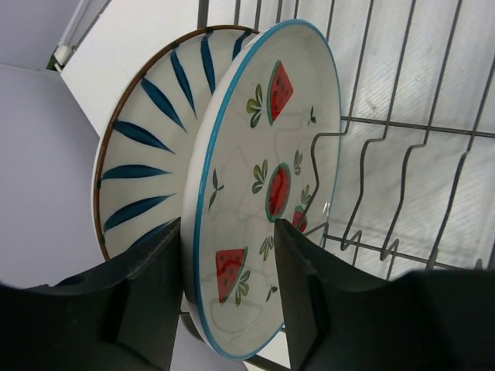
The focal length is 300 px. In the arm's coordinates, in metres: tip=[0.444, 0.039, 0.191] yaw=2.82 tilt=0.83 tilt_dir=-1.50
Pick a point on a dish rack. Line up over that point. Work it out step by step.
Dish rack: at (411, 205)
Spot straight below the gripper: (250, 215)
Error right in the picture ≈ 0.096 m
Error up in the picture ≈ -0.012 m (as if seen from straight overhead; perspective puts the point's pixel above the landing spot)
Picture right, in the arm's axes = (cos(yaw), sin(yaw)) = (cos(2.82), sin(2.82)) = (-0.949, 0.316)
Picture up, in the arm's axes = (-sin(yaw), cos(yaw)) = (-0.316, -0.949)
Move = error right × picture right + error up × picture up = 0.096 × (-0.949, 0.316) + (-0.012) × (-0.316, -0.949) = (-0.087, 0.042) m
New position = tip + move = (0.444, 0.039) + (-0.087, 0.042) = (0.357, 0.081) m
Distance to move = √((-0.087)² + 0.042²) = 0.097 m
Lined up to begin with (within 0.02 m)? 0.097 ≥ 0.02, so no
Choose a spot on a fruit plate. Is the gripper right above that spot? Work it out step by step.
Fruit plate: at (251, 178)
Spot straight below the gripper: (250, 215)
Error right in the picture ≈ 0.000 m
Error up in the picture ≈ 0.020 m
Picture right, in the arm's axes = (cos(yaw), sin(yaw)) = (cos(2.82), sin(2.82)) = (-0.949, 0.316)
Picture up, in the arm's axes = (-sin(yaw), cos(yaw)) = (-0.316, -0.949)
Move = error right × picture right + error up × picture up = 0.000 × (-0.949, 0.316) + 0.020 × (-0.316, -0.949) = (-0.006, -0.019) m
New position = tip + move = (0.444, 0.039) + (-0.006, -0.019) = (0.438, 0.020) m
Distance to move = √((-0.006)² + (-0.019)²) = 0.01992 m
Lined up (within 0.02 m)? 0.01992 < 0.02, so yes
